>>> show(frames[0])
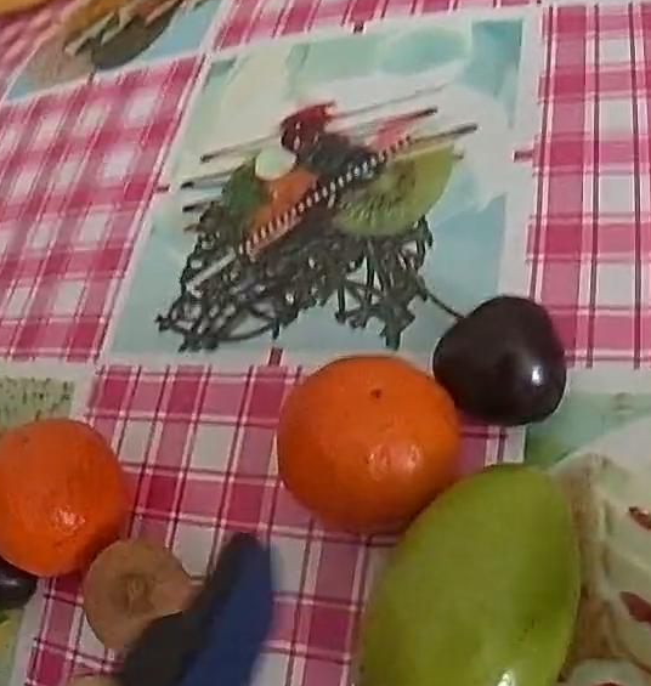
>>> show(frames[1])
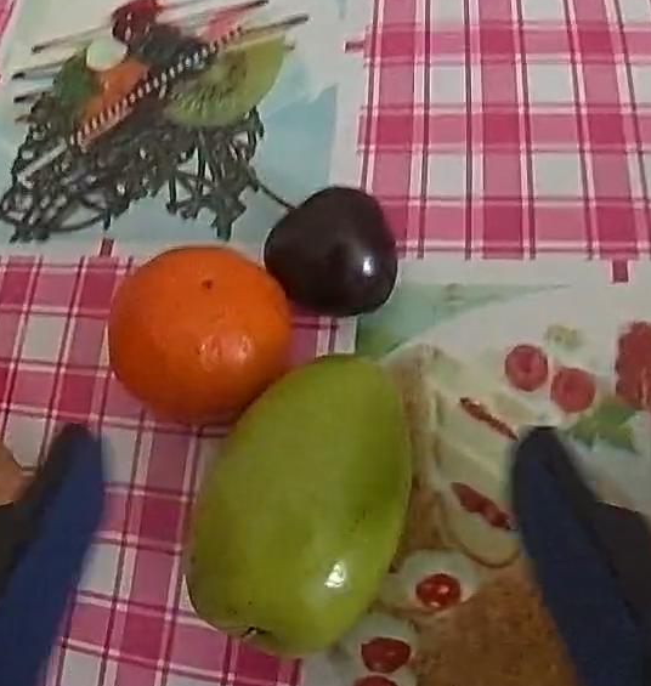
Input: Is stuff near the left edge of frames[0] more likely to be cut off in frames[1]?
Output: Yes
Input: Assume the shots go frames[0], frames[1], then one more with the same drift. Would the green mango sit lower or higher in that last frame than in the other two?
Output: Higher
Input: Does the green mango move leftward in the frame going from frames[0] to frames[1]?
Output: Yes
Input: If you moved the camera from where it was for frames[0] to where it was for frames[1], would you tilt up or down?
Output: Down
